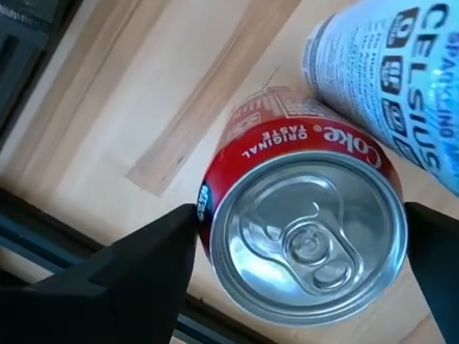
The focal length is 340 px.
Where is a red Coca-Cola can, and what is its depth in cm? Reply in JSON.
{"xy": [298, 217], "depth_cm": 8.9}
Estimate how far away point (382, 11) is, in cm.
7.9
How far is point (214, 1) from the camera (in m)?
0.181
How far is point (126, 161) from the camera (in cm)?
20.6
